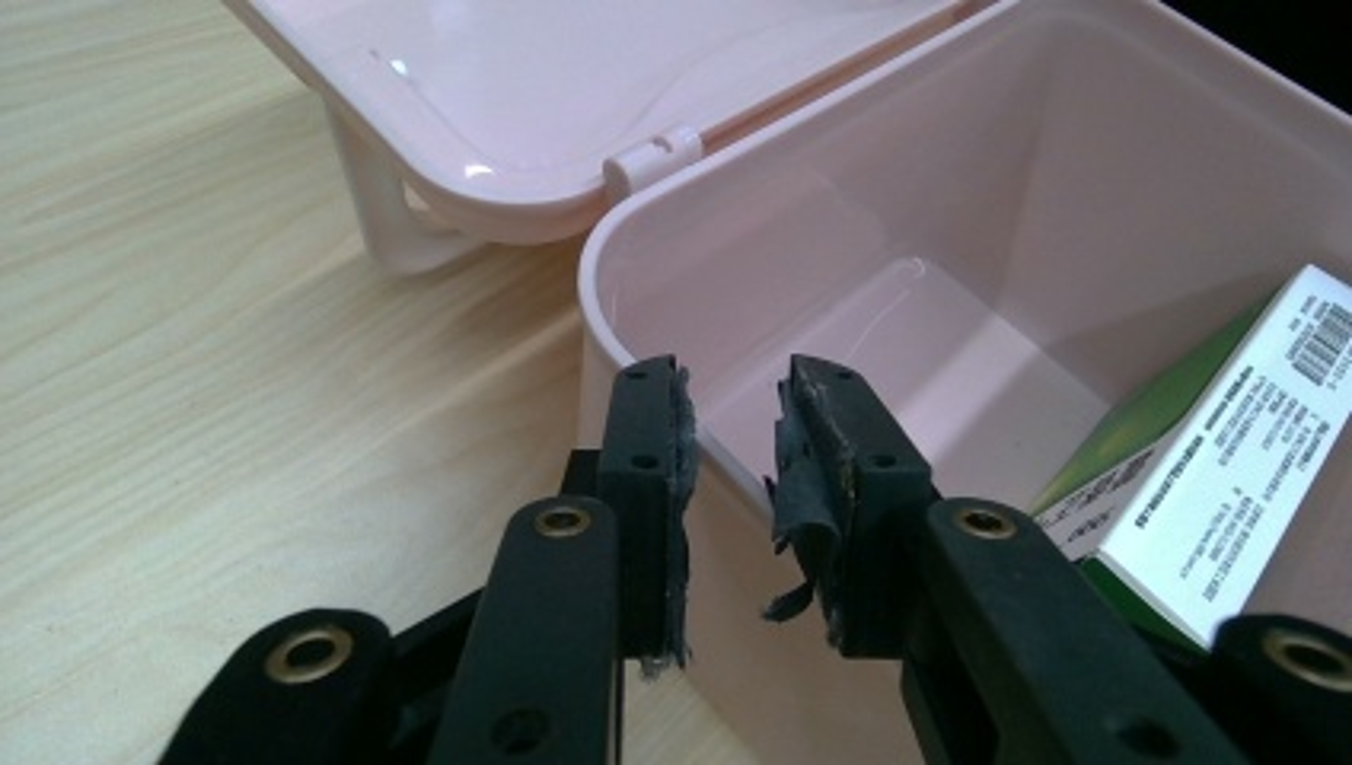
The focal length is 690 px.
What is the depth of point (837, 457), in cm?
8.0
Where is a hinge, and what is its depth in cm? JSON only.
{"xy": [652, 154], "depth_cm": 12.5}
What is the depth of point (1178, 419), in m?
0.18
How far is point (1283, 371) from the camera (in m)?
0.18
